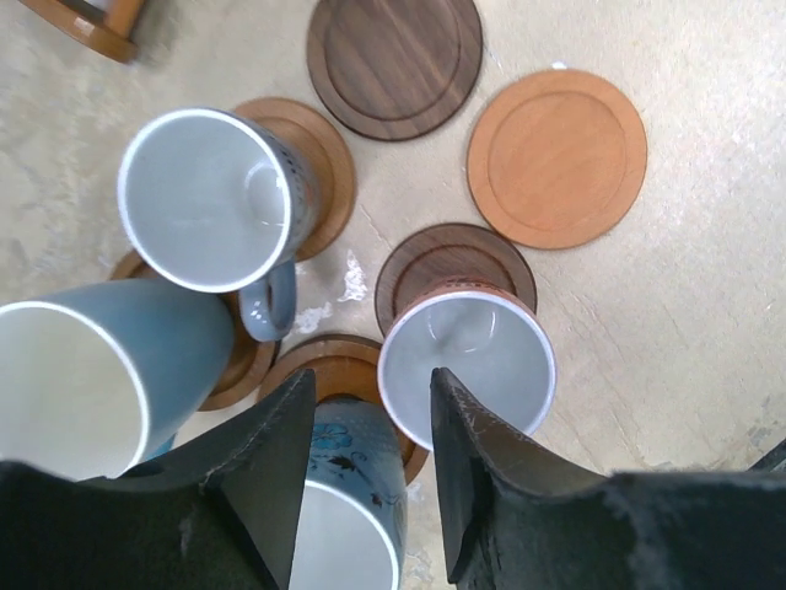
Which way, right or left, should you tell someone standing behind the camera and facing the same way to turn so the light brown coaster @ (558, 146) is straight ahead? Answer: right
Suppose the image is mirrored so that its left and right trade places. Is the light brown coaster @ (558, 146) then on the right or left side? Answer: left
